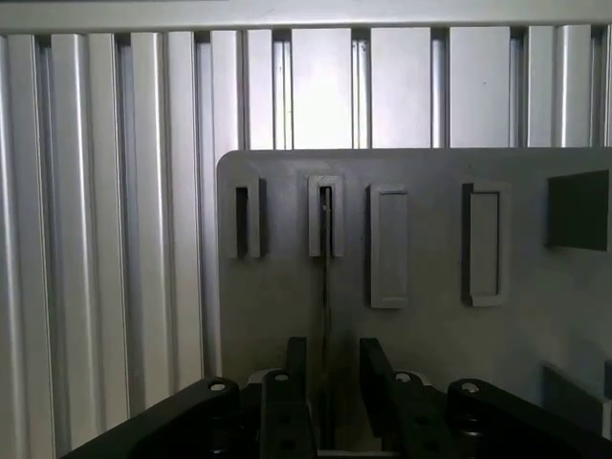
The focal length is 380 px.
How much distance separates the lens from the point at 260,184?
6.50 inches

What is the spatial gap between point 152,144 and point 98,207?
0.142ft

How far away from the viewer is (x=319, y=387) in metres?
0.19

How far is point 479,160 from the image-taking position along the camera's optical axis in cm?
18.2

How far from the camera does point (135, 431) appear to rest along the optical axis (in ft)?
0.26

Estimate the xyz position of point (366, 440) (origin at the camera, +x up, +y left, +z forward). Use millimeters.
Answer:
(-104, -31, 188)

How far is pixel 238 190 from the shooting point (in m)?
0.16

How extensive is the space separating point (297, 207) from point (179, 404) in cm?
11.0

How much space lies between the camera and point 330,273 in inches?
7.25

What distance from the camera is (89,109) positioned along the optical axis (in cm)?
19.0

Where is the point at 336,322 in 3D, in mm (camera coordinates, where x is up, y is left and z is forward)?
(-44, -15, 185)

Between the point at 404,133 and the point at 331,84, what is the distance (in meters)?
0.04

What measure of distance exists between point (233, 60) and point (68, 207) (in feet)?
0.37

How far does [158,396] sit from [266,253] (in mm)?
95

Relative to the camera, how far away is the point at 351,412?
0.616ft

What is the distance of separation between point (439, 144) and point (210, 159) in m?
0.12

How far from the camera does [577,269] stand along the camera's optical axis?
184 mm

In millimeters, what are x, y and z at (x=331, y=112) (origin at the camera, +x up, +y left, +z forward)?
(61, -13, 189)
